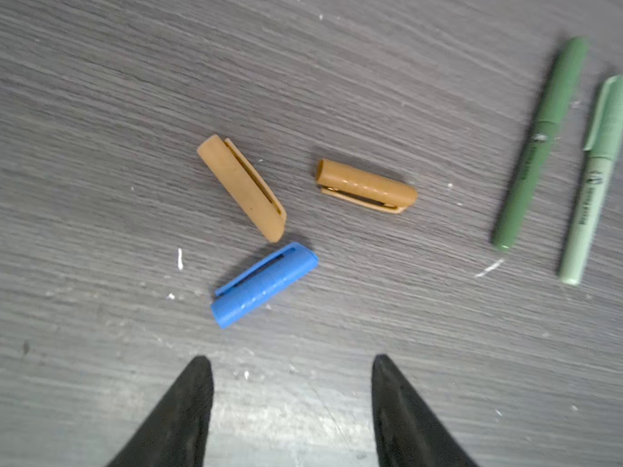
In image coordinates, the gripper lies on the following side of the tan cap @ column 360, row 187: left.
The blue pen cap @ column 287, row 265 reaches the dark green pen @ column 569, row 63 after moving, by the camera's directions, 18.1 centimetres right, 11.3 centimetres up and 3.9 centimetres forward.
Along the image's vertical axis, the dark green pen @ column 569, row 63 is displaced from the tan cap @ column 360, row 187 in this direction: up.
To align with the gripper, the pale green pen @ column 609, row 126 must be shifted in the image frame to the left.
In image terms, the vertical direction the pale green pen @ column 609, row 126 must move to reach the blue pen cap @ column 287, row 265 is down.
